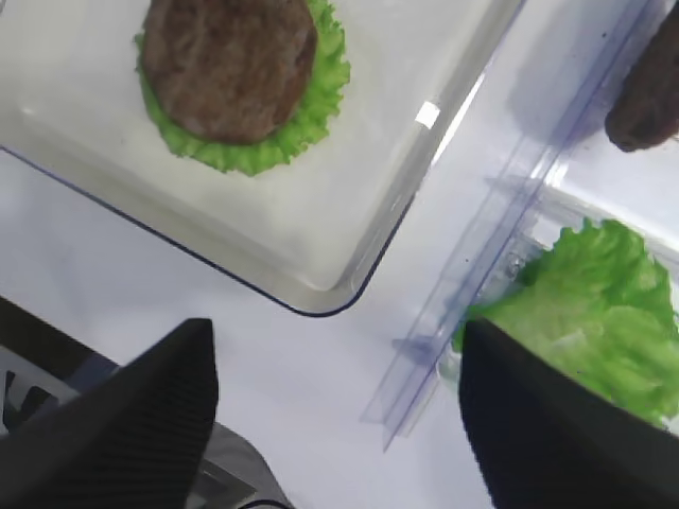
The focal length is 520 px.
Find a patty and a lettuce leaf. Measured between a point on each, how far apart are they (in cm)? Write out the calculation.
Patty: pixel (227, 64), depth ≈ 26.1 cm
Lettuce leaf: pixel (305, 129), depth ≈ 27.8 cm
Gap across the image ≈ 4.8 cm
Depth gap = 27.8 - 26.1 = 1.7 cm
Distance = √(gap across the image² + depth gap²) = √(4.8² + 1.7²) = 5.1 cm
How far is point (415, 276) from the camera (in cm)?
29.8
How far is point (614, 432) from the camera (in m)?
0.072
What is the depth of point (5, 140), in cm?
30.4
